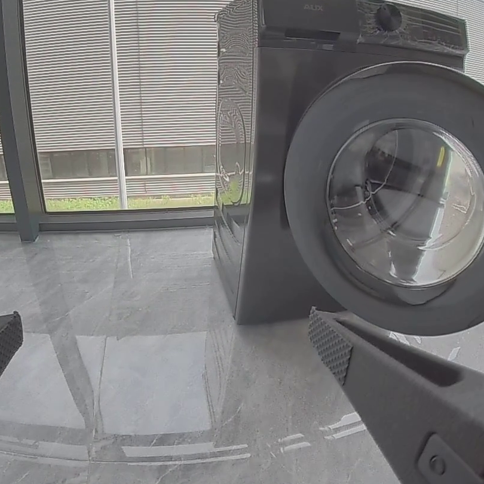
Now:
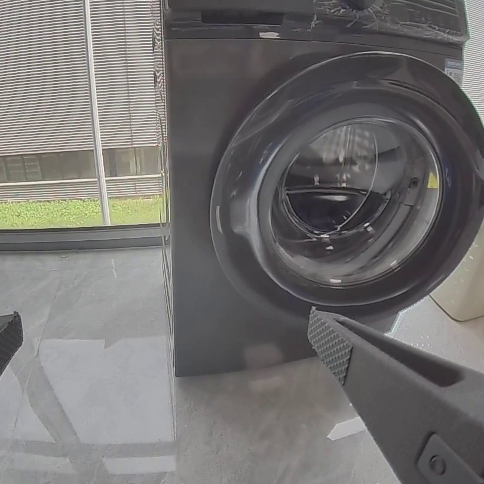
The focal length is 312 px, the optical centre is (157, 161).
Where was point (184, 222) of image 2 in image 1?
[262, 185]
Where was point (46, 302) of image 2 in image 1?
[108, 273]
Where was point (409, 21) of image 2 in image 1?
[425, 40]
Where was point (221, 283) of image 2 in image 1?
[284, 237]
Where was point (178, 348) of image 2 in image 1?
[243, 298]
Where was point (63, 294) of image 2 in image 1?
[123, 266]
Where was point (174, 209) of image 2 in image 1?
[256, 175]
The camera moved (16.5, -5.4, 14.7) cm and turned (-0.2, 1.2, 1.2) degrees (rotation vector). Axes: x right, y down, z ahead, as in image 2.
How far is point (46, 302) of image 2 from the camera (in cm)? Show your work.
In image 1: (108, 273)
Lens distortion: too large to triangulate
Depth: about 90.2 cm
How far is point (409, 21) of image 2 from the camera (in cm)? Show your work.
In image 1: (425, 40)
Lens distortion: too large to triangulate
Depth: about 40.1 cm
